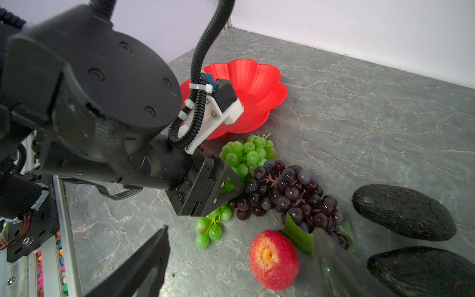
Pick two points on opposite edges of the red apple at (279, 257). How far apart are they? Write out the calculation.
Physical size ≈ 5.4 cm
Edges: (251, 269), (296, 251)
Apparent size = √((296 - 251)² + (269 - 251)²) = 48 px
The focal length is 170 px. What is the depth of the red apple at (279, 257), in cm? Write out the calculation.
Depth = focal length · physical size / apparent size = 170 · 5.4 / 48 = 19.1 cm
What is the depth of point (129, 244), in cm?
26.0
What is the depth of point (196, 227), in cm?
24.9
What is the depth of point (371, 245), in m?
0.212
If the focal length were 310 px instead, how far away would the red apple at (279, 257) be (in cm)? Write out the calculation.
Depth = focal length · physical size / apparent size = 310 · 5.4 / 48 = 34.9 cm
